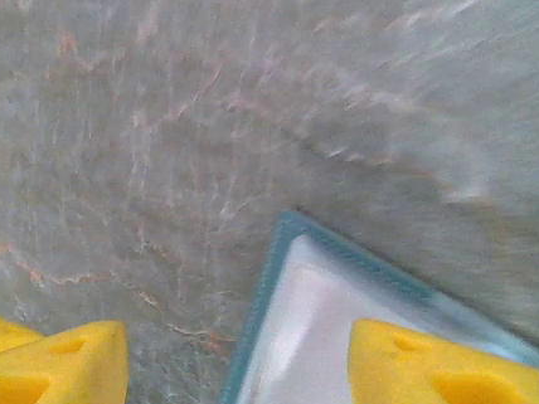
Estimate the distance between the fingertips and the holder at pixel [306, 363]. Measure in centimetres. 8.8 centimetres
